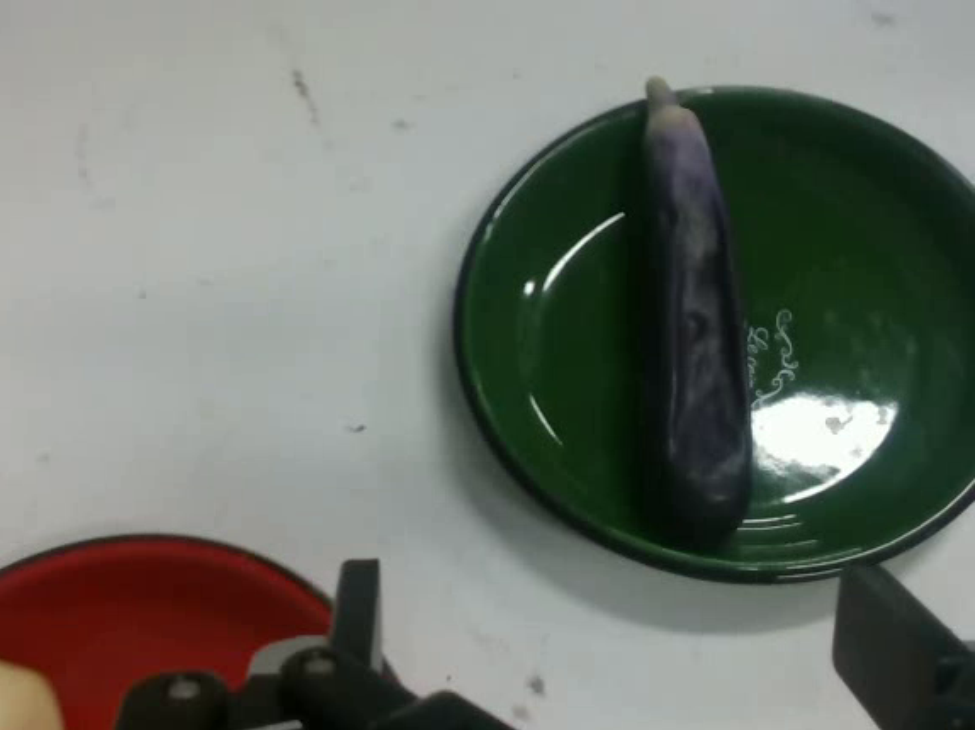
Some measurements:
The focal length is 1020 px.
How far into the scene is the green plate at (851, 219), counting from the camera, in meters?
0.456 meters, roughly.
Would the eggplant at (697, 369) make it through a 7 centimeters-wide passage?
Yes.
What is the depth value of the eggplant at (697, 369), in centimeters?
It's roughly 39.6 centimeters from the lens.
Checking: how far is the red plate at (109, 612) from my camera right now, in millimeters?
Close to 411 millimeters.
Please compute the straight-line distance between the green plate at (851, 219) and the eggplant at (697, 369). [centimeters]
The distance is about 12.3 centimeters.
